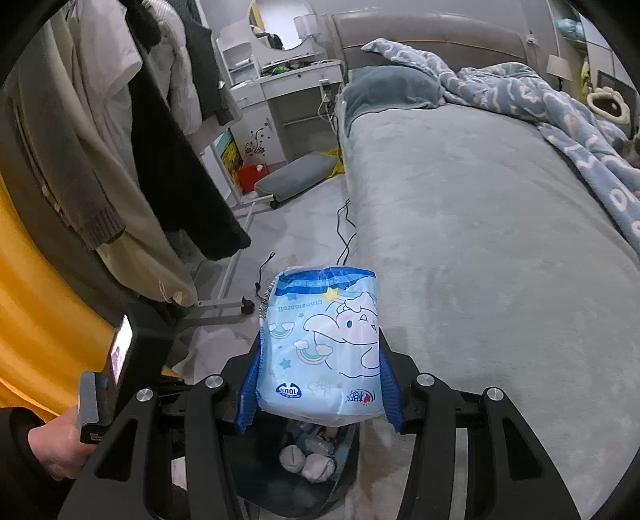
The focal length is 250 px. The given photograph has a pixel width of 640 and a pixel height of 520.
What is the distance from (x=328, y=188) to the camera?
1.262 meters

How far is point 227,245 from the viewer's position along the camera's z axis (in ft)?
1.815

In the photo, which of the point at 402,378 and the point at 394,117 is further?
the point at 394,117

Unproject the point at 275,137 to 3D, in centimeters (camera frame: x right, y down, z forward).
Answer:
(-27.8, -84.0, 138.2)

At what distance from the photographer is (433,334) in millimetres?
176

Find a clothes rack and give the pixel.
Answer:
(120, 140)

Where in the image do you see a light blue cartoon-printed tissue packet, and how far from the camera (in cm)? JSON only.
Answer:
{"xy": [316, 312], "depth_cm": 11.2}

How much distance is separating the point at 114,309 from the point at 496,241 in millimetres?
781

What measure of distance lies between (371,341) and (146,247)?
496 millimetres

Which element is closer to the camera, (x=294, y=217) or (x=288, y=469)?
(x=288, y=469)

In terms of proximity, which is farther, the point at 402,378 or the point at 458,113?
the point at 458,113

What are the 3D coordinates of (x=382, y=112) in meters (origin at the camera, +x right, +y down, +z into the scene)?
(0.210, -0.520, 0.677)

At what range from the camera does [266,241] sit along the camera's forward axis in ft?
3.493

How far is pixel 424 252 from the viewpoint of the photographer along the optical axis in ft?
0.778

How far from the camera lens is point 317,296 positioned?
11.6 cm

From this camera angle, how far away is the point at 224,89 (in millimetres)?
703

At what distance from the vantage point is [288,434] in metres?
0.492

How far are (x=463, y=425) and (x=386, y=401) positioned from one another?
32 mm

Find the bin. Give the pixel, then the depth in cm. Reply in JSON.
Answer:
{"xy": [344, 448], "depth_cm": 44.4}

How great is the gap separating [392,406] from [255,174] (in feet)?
5.078
